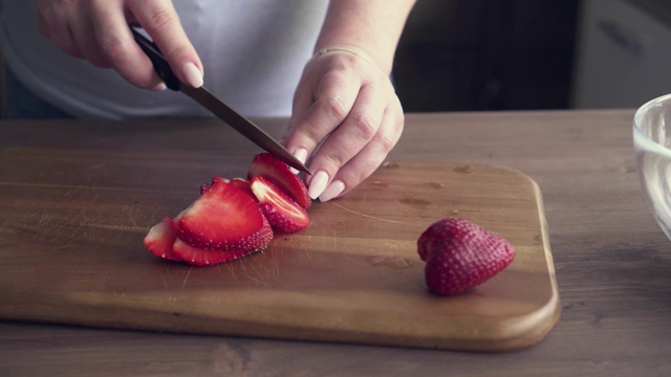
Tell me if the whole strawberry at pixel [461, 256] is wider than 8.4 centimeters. no
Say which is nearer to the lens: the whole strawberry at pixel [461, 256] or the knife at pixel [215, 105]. whole strawberry
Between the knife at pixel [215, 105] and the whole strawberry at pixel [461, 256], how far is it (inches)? 7.6
